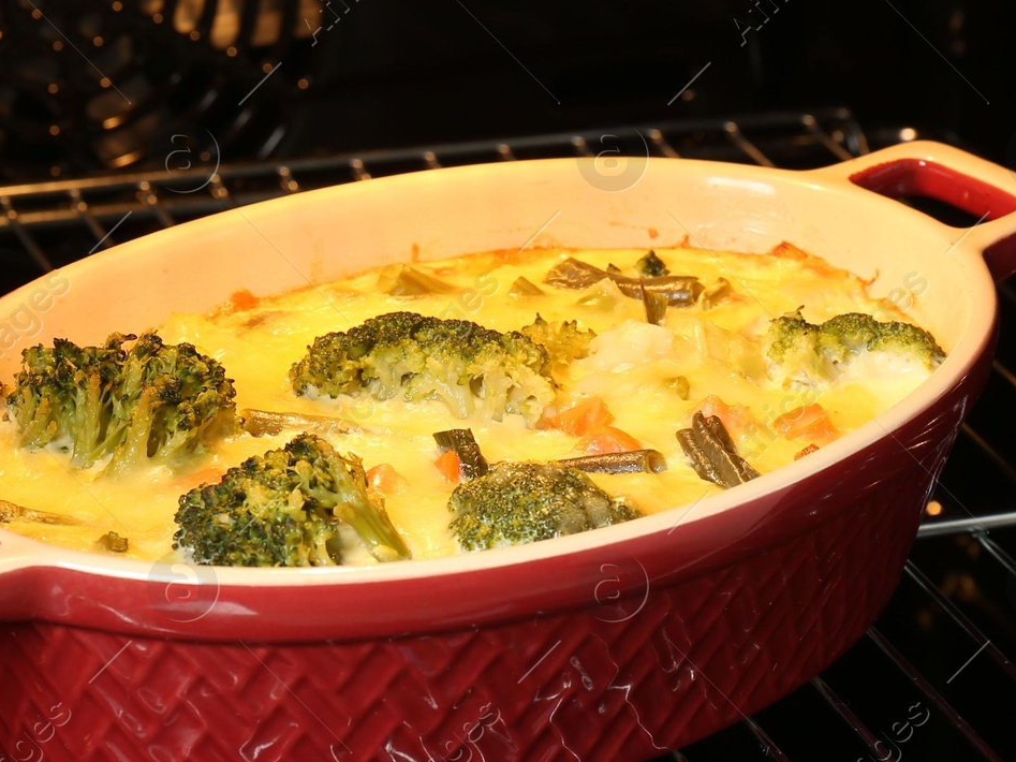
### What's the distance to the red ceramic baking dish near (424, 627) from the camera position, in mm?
It's about 622 millimeters away.

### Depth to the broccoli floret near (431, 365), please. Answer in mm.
Roughly 729 millimeters.

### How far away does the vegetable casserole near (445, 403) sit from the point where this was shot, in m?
About 0.73 meters from the camera.

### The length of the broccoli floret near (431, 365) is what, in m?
Best guess, 0.06 meters.

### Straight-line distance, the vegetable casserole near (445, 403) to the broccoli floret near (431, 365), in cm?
About 1 centimeter.

